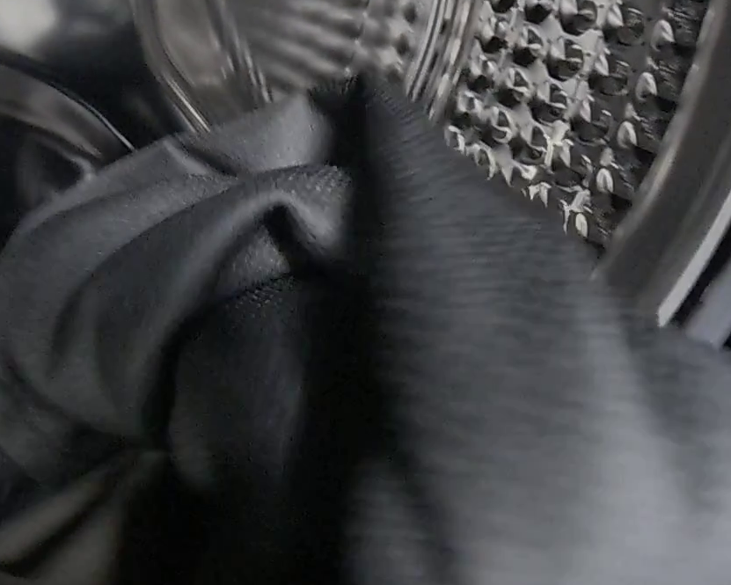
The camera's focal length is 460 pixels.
> Guess how far the spot at (708, 266) is from the lens.
(A) 0.444m
(B) 0.111m
(C) 0.055m
(D) 0.222m
(B)
> Give the depth of the spot at (420, 69) relative to the camera.
(A) 0.425m
(B) 0.283m
(B)
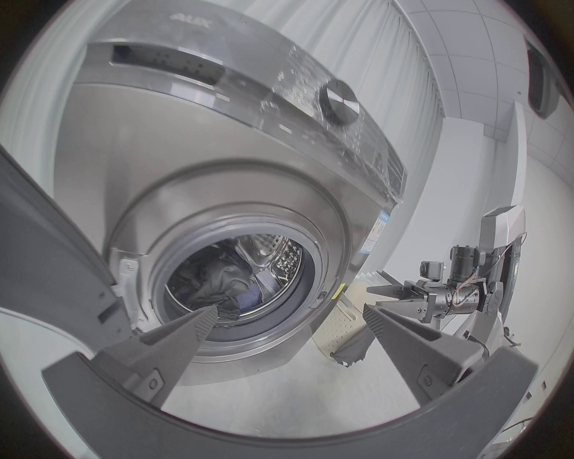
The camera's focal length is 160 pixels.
> Guess how far the spot at (184, 218) is from the lens.
(A) 0.154m
(B) 0.090m
(A)
> Give the depth of the small dark scrap at (351, 353) relative to the camera.
(A) 1.066m
(B) 0.517m
(C) 0.250m
(B)
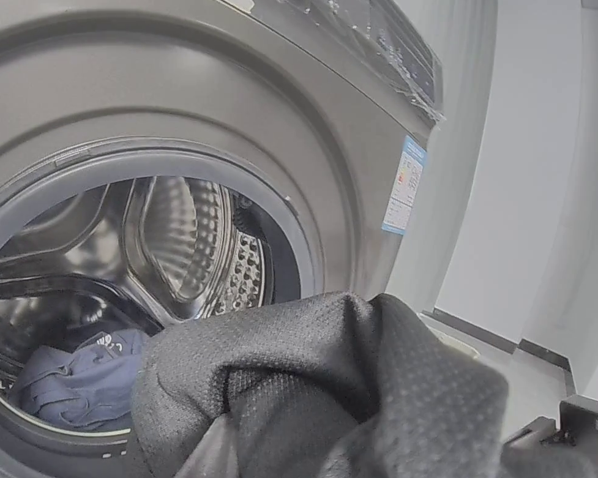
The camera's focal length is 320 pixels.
> Guess how far the spot at (481, 210) is from the lens.
(A) 2.232m
(B) 1.469m
(A)
> Give the depth of the drum at (155, 258) relative to the camera.
(A) 0.965m
(B) 0.492m
(B)
